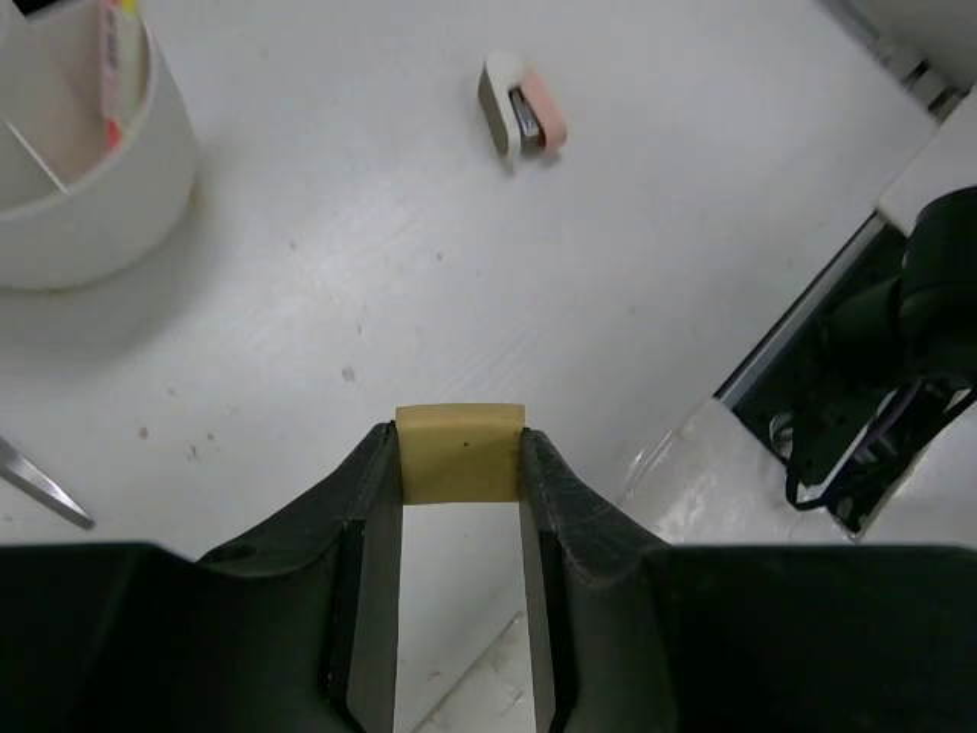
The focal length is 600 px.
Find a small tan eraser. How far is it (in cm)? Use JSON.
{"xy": [460, 449], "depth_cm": 14.0}
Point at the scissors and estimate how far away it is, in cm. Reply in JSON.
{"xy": [19, 469], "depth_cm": 29.1}
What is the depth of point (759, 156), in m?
0.425
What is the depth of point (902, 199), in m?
0.437
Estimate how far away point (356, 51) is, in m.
0.380
